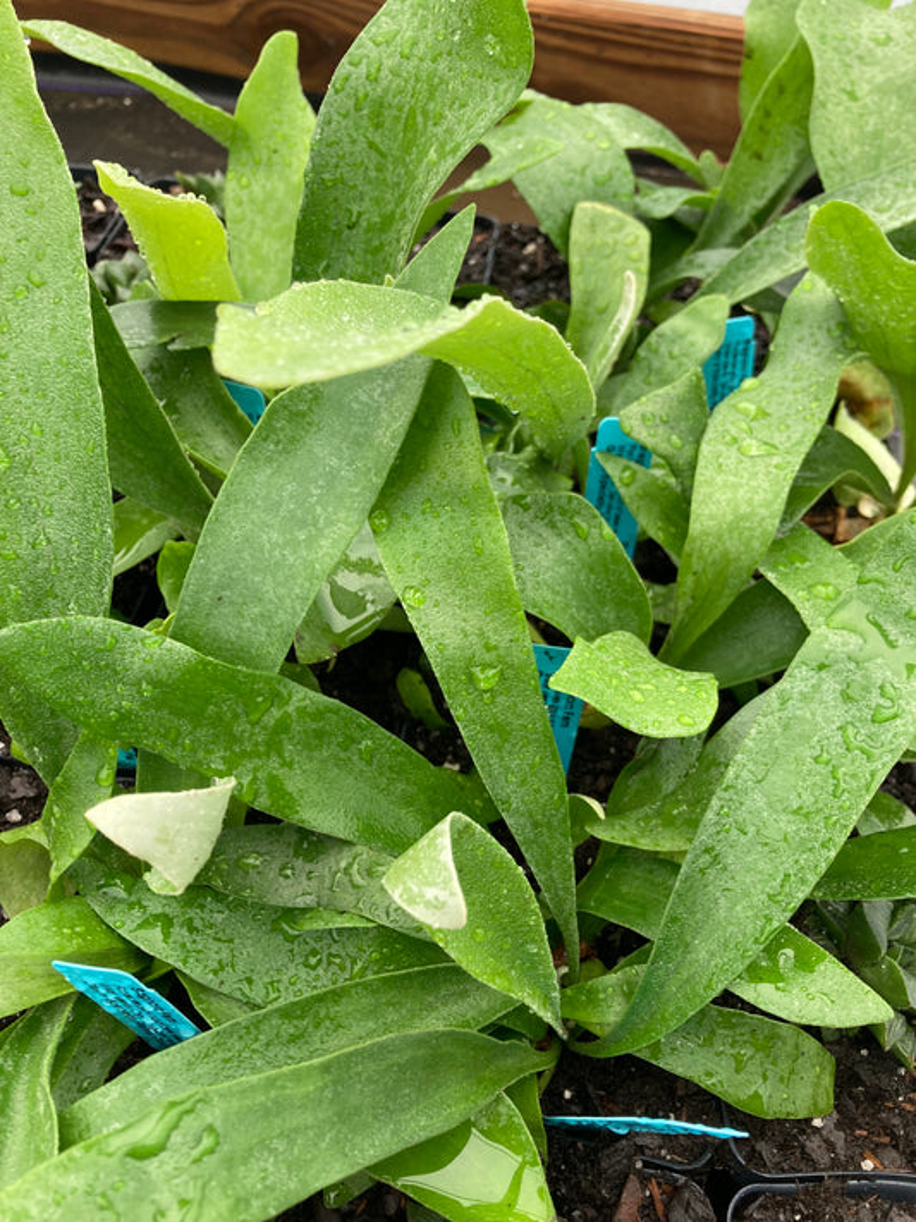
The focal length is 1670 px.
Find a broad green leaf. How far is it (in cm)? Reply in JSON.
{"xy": [478, 633], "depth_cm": 53.3}
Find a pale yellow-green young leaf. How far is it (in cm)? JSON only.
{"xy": [478, 911], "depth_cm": 49.9}
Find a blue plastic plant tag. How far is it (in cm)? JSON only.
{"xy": [638, 1126], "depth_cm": 54.8}
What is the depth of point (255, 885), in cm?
53.6
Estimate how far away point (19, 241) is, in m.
0.538
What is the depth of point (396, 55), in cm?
59.7
